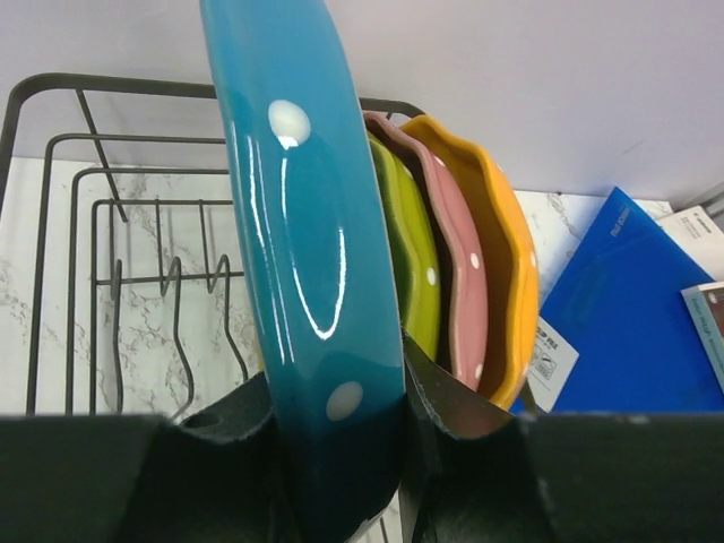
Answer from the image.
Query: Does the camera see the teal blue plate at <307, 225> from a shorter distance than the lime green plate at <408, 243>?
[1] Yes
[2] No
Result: 1
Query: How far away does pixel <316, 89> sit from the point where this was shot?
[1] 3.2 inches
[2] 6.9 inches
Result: 1
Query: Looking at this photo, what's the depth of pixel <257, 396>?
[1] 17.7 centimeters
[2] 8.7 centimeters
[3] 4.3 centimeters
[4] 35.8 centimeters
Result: 2
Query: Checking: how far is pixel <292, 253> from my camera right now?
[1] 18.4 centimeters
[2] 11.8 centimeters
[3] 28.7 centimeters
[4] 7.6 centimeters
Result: 4
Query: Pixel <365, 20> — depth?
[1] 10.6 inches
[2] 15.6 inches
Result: 1
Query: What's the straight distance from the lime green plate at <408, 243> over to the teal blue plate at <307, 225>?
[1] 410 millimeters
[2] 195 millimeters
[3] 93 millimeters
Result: 3
